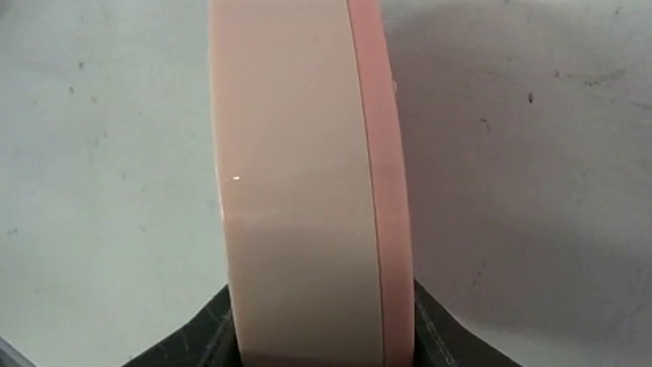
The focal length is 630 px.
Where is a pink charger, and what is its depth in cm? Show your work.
Location: (308, 138)
Edge pixels: (222, 202), (405, 182)
Apparent span = sqrt((405 - 222)^2 + (202 - 182)^2) = 184 px
True span: about 2.7 cm
Depth = focal length * true span / apparent span = 630 * 2.7 / 184 = 9.2 cm
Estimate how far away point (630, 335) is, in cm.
14.8
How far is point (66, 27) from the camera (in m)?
0.272
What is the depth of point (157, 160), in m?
0.250
